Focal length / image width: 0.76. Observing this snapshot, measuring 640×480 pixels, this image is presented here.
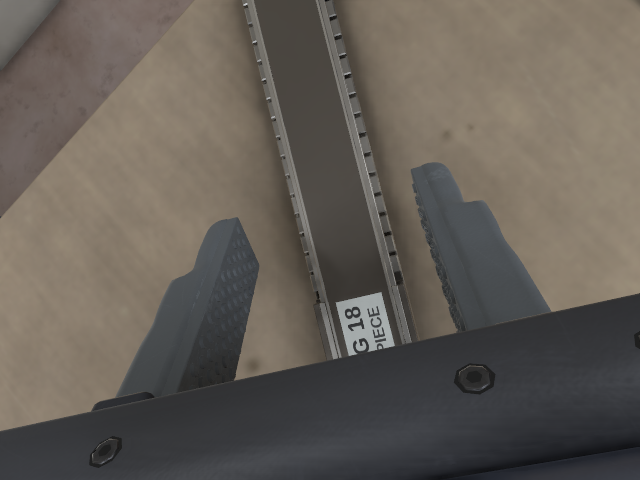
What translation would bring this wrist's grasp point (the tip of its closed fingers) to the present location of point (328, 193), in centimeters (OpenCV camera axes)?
(0.0, -1.0, 1.3)

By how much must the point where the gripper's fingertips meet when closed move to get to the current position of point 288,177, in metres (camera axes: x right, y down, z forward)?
(-0.015, -0.017, 0.025)

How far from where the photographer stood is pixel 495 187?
0.177 m

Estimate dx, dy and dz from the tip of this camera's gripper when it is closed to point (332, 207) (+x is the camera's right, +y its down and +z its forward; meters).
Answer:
(0.001, -0.005, 0.013)

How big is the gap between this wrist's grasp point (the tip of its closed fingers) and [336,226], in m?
0.013

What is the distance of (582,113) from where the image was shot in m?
0.172

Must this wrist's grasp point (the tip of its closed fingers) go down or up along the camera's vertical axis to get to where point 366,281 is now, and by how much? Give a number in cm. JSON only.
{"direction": "down", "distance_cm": 2.0}

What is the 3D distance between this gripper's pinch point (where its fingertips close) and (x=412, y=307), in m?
0.051

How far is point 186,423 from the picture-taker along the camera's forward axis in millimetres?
68

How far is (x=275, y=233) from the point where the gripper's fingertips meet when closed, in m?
0.042

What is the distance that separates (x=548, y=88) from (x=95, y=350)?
20.4 cm

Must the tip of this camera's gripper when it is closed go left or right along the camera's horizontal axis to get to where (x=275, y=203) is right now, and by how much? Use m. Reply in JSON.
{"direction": "left", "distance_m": 0.021}

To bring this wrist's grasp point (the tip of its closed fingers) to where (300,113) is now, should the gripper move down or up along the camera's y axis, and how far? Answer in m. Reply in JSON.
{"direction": "up", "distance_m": 0.038}

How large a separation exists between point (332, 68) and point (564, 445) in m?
0.145

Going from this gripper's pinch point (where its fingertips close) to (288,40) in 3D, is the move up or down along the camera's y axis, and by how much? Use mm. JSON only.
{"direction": "up", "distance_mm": 63}

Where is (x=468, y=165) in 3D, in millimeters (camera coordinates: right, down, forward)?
(54, -27, 179)

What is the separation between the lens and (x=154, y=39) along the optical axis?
1013 mm

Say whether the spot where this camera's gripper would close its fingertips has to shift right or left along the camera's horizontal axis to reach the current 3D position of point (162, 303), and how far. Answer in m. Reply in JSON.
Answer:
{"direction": "left", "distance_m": 0.043}

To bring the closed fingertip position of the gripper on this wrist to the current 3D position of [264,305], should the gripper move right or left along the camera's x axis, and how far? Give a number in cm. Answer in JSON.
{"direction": "left", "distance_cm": 2.5}

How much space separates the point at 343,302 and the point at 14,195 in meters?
1.135
